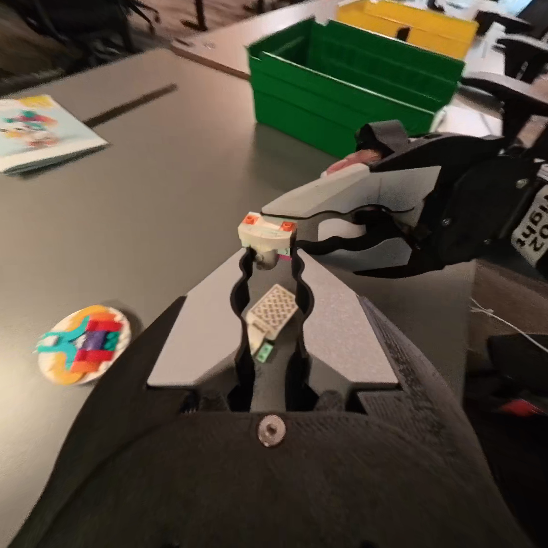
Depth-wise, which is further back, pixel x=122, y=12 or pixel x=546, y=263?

pixel x=122, y=12

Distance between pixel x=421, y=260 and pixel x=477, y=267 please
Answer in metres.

about 1.403m

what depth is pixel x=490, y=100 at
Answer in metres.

about 0.573m

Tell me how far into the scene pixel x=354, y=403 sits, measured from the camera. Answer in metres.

about 0.063m

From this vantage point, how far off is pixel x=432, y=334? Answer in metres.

about 0.235m

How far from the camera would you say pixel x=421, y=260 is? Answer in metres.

about 0.168m

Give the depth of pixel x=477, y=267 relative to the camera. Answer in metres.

about 1.196m

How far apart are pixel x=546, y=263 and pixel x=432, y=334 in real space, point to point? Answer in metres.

about 0.130m

